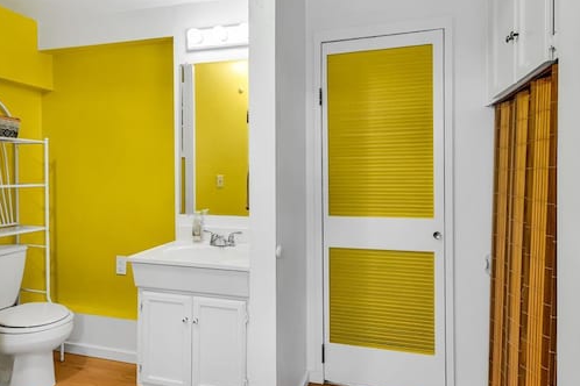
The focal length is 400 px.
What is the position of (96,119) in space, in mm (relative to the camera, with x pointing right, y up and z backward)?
(-1451, 553, -2883)

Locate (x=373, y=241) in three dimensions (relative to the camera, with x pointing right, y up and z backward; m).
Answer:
(0.49, -0.29, -2.38)

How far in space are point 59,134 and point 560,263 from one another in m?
3.19

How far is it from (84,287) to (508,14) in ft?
10.4

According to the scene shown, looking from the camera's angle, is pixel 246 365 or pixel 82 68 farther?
pixel 82 68

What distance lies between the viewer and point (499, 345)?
1972 millimetres

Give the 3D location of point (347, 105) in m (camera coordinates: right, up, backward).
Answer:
(0.35, 0.53, -2.39)

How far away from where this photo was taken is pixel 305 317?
247 cm

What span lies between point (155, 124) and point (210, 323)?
1.48m

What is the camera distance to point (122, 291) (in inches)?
113

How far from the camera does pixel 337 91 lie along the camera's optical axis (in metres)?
2.40

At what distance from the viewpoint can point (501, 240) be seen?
1.94m

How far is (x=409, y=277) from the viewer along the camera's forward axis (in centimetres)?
234

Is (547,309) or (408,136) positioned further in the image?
(408,136)

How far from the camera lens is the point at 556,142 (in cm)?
131

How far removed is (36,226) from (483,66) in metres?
3.24

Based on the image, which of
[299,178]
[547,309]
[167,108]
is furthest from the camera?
[167,108]

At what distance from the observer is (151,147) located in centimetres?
278

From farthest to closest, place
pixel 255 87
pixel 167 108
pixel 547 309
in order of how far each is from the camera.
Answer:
pixel 167 108, pixel 255 87, pixel 547 309

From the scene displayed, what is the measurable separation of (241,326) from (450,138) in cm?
152

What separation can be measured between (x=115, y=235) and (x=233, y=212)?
1005mm

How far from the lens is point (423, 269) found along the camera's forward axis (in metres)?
2.32

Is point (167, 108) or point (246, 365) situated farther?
point (167, 108)
